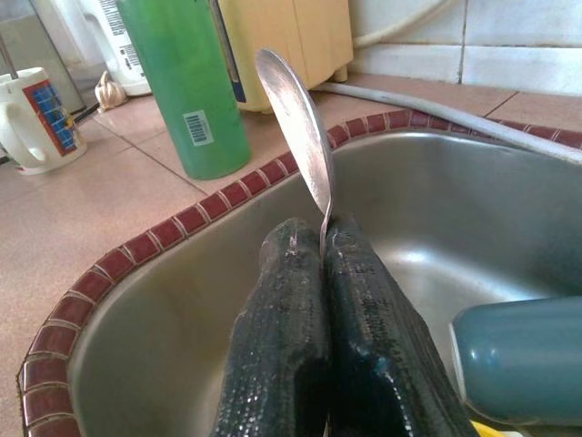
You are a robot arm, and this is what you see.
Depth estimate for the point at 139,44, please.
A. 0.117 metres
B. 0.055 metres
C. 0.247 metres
C
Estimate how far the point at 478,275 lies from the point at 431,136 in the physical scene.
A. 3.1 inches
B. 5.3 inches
B
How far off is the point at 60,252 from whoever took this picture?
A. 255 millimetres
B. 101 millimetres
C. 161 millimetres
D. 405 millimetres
A
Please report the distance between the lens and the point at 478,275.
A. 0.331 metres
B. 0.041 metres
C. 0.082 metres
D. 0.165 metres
A
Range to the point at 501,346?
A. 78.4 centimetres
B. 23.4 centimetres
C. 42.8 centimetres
B
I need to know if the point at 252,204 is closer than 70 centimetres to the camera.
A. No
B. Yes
B
